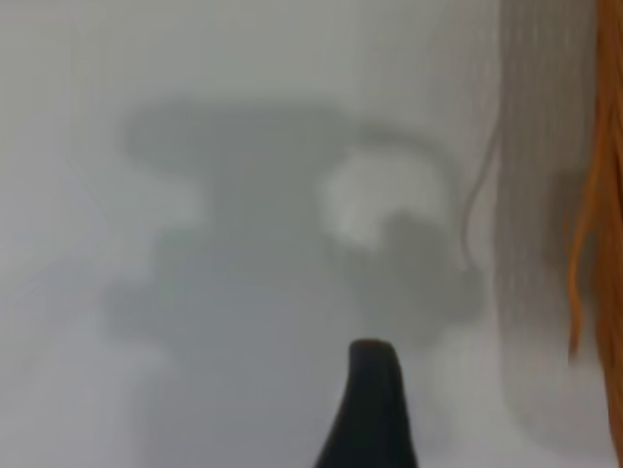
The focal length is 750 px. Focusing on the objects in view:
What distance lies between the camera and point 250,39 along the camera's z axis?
0.327 m

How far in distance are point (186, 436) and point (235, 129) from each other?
0.136 meters

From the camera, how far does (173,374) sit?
0.329 meters

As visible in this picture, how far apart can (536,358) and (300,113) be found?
0.151 m

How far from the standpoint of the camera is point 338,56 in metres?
0.329

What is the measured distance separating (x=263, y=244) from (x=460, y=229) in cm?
8.7

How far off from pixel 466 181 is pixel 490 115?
31 millimetres

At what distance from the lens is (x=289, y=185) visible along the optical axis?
1.079ft

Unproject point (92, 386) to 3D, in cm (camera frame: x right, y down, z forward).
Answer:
(-9.5, 6.6, 32.7)

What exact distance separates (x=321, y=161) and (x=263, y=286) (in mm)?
61

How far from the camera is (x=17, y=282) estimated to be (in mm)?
324

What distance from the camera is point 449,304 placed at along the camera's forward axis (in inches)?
13.14

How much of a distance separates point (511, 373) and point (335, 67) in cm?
15.5

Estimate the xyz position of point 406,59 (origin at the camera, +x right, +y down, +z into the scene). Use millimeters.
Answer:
(42, -77, 330)

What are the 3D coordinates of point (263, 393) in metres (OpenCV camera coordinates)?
(-0.021, 0.070, 0.331)

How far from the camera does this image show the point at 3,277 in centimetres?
32.4

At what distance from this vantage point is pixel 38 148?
324mm

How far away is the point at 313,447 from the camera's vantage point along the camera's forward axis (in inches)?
13.12
